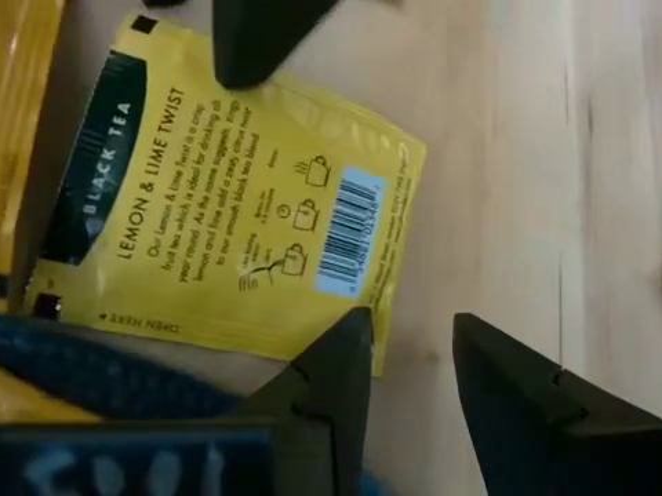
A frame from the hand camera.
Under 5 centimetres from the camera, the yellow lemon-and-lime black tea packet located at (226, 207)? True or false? False
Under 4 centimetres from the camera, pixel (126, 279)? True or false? False
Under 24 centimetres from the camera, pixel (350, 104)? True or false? True
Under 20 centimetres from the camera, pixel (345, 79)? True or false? True
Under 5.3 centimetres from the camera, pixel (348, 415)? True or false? False
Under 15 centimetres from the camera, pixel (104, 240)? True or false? True
